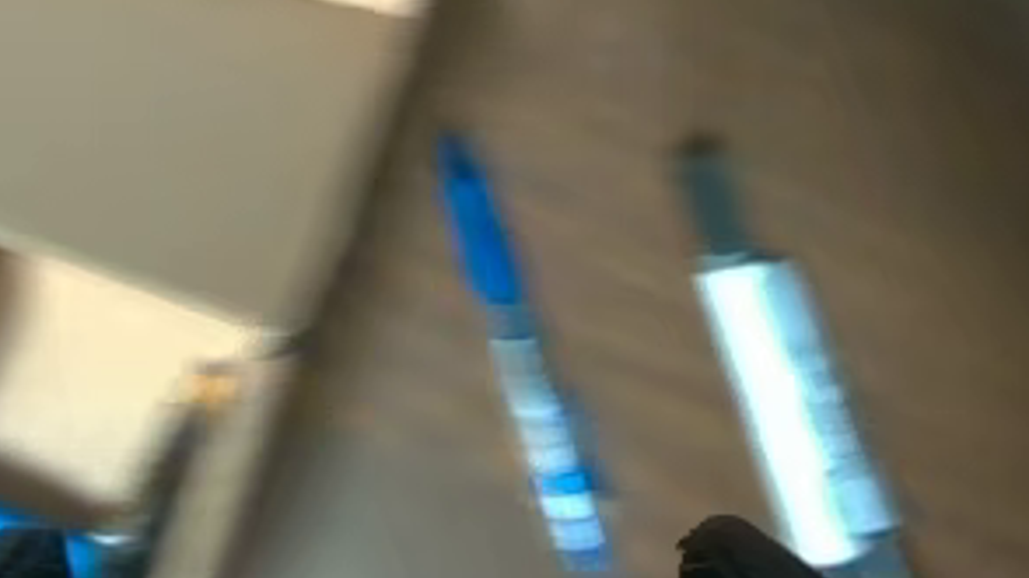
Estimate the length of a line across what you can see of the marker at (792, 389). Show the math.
Real span ≈ 3.1 cm
Edges: (740, 409), (835, 373)
Span in the image = √((835 − 740)² + (409 − 373)²) = 102 px
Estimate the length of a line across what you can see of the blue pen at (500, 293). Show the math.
Real span ≈ 14.3 cm
Edges: (448, 135), (593, 570)
Span in the image = √((593 − 448)² + (570 − 135)²) = 459 px
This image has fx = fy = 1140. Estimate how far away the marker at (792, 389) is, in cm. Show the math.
Depth = focal length × real span ÷ span in the image = 1140 × 3.1 ÷ 102 = 34.6 cm
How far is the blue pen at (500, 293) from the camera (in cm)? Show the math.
Depth = focal length × real span ÷ span in the image = 1140 × 14.3 ÷ 459 = 35.5 cm
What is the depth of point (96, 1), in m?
0.33
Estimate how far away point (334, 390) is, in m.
0.36
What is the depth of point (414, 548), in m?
0.35
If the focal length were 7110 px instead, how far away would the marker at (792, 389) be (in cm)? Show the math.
Depth = focal length × real span ÷ span in the image = 7110 × 3.1 ÷ 102 = 216.1 cm
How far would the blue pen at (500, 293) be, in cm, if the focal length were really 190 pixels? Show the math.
Depth = focal length × real span ÷ span in the image = 190 × 14.3 ÷ 459 = 5.9 cm
